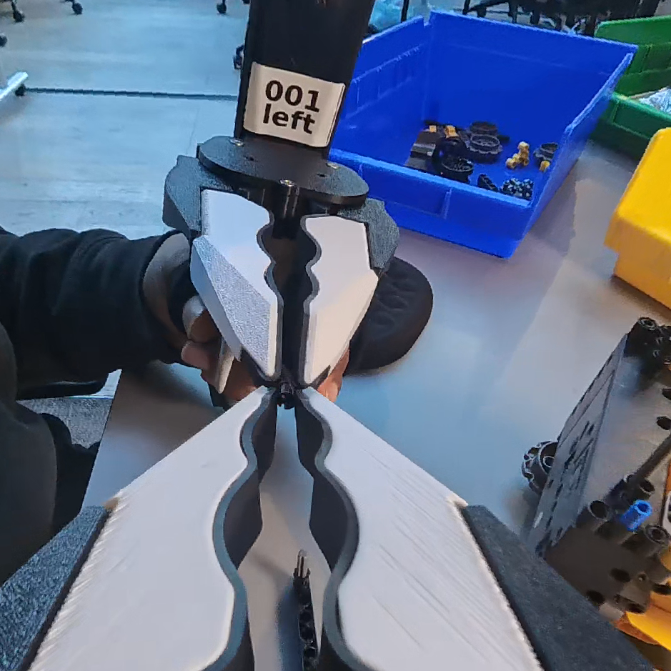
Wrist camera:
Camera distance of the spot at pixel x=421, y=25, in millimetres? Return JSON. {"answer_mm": 689}
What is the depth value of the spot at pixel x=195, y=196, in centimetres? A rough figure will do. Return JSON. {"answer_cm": 22}
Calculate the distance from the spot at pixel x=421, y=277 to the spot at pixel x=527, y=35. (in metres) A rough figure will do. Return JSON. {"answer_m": 0.37}
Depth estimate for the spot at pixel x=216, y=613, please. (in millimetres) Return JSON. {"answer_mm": 69}
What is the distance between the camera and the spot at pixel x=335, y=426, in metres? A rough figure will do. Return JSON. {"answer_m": 0.12}
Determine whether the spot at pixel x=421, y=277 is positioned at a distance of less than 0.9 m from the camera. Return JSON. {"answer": true}
